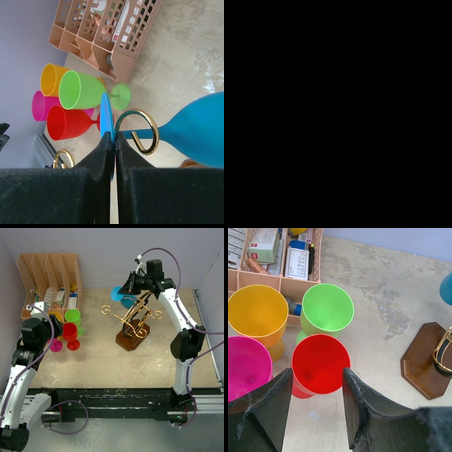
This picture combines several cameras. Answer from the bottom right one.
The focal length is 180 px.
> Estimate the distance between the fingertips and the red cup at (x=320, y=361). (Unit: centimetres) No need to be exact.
It measures 17 centimetres.
